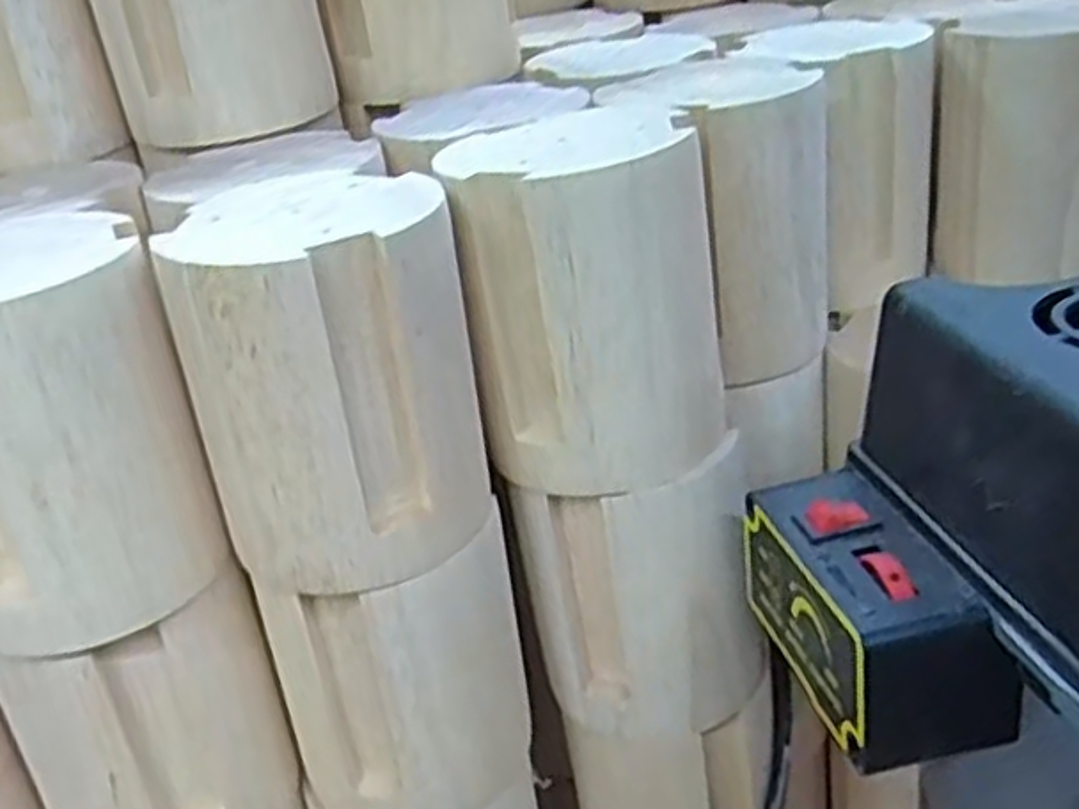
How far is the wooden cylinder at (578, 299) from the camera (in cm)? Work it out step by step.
Opposite edges: (556, 115), (633, 491)
Real size ≈ 11.9 cm
Size in pixels = sqrt((633 - 556)^2 + (491 - 115)^2) = 384 px
Focal length ≈ 1070 px
Distance = focal length * real size / size in pixels = 1070 * 11.9 / 384 = 33.2 cm
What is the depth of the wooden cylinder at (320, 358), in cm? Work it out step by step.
Opposite edges: (267, 184), (347, 595)
Real size ≈ 11.9 cm
Size in pixels = sqrt((347 - 267)^2 + (595 - 184)^2) = 419 px
Distance = focal length * real size / size in pixels = 1070 * 11.9 / 419 = 30.4 cm
